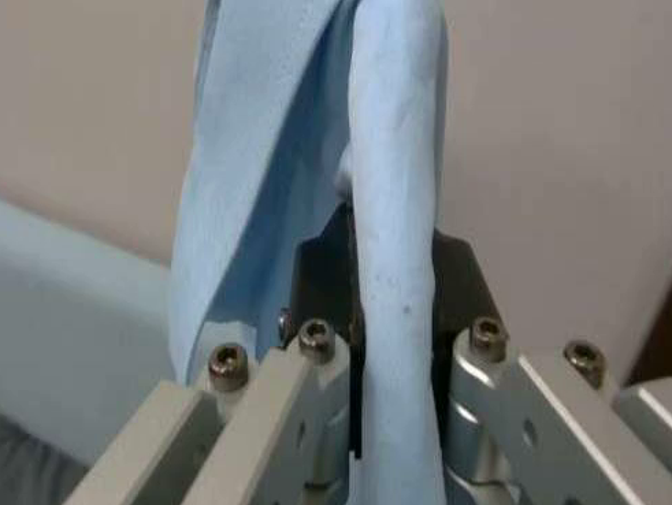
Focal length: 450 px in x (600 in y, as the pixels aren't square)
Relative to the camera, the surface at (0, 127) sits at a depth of 81.9 centimeters.
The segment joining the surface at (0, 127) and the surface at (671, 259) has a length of 111.0 centimeters.
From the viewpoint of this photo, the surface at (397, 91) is 11.2 centimeters away.
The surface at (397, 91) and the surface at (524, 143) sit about 52.3 centimeters from each other.
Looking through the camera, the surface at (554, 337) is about 65.2 centimeters away.
